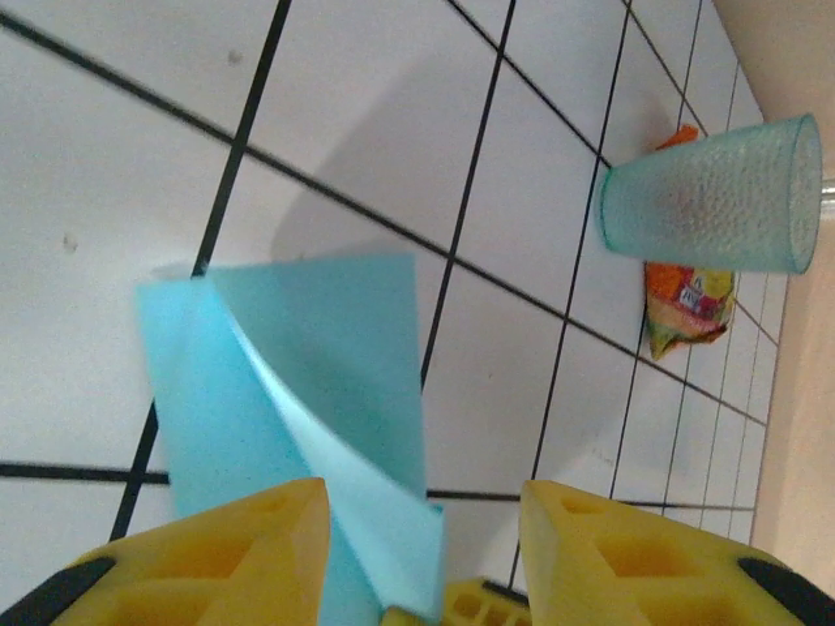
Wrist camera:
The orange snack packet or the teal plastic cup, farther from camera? the orange snack packet
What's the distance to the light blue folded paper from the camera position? 0.162 m
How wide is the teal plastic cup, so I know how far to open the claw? 0.067 m
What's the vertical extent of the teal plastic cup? 0.098 m
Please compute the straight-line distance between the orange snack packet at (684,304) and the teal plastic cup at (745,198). 0.122 m
